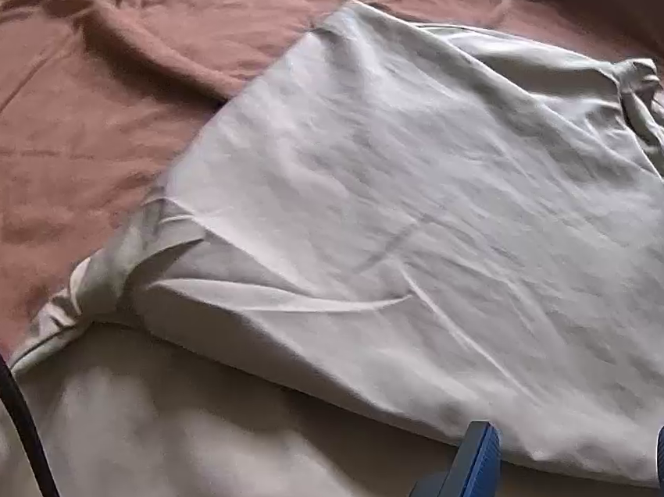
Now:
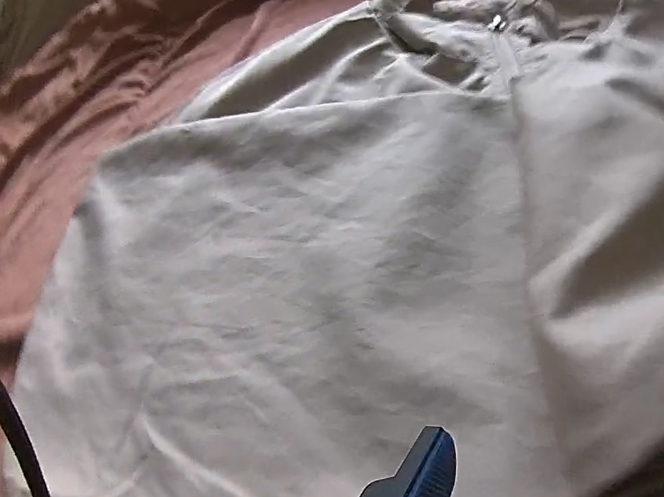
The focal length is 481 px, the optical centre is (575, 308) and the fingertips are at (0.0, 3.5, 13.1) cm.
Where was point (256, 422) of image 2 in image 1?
[522, 326]
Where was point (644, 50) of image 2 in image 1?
out of view
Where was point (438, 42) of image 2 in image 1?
[659, 140]
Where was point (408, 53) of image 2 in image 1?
[631, 130]
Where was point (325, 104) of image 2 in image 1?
[582, 130]
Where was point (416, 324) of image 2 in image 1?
[648, 330]
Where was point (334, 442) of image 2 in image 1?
[581, 370]
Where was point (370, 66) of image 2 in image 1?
[604, 119]
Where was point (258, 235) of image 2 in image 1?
[526, 193]
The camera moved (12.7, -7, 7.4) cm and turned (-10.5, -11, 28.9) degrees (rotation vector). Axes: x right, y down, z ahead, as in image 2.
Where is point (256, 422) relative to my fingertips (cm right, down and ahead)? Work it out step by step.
In image 1: (522, 326)
Lens distortion: too large to triangulate
Depth ≈ 14.0 cm
Right of the camera ≈ -11.3 cm
Down from the camera ≈ 4.1 cm
From the fingertips = (right, down, depth) - fingertips = (-11.3, 4.1, 14.0) - (0.0, 3.5, 13.1) = (-11.3, 0.6, 0.9) cm
Would the fingertips close on that exact spot? no
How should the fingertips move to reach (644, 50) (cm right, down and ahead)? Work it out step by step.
In image 1: out of view, so can't triangulate
Depth ≈ 28.3 cm
Right of the camera ≈ 4.5 cm
Down from the camera ≈ -17.1 cm
From the fingertips = (right, down, depth) - fingertips = (4.5, -17.1, 28.3) - (0.0, 3.5, 13.1) = (4.5, -20.6, 15.2) cm
Would the fingertips close on that exact spot? no
